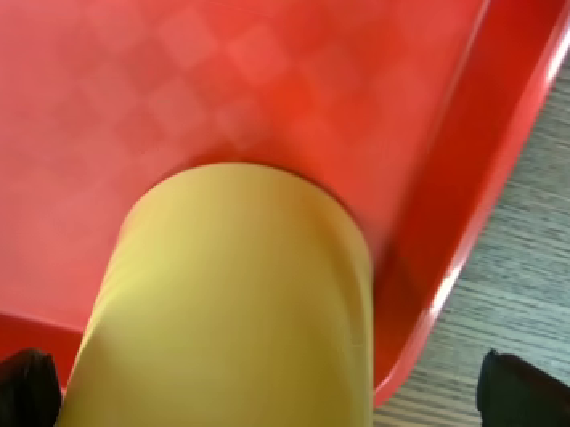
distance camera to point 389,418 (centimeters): 18.4
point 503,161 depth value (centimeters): 11.8
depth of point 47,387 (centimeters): 9.2
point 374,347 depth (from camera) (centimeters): 15.6
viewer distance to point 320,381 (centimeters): 9.8
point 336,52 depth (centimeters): 12.3
